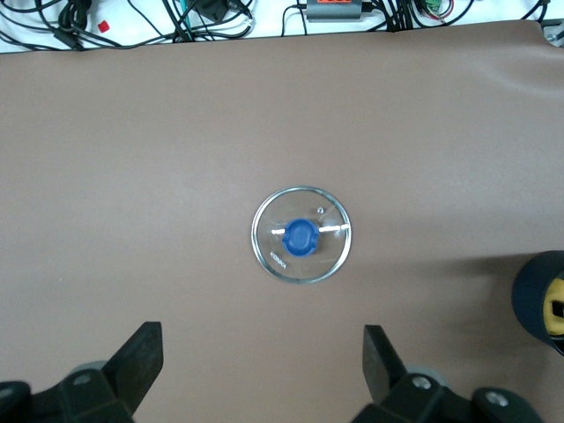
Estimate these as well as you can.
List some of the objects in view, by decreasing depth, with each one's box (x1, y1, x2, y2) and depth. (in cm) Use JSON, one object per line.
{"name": "dark blue cylindrical object", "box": [282, 219, 319, 257], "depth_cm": 53.7}
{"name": "dark blue cylindrical object", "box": [512, 251, 564, 355], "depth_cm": 52.8}

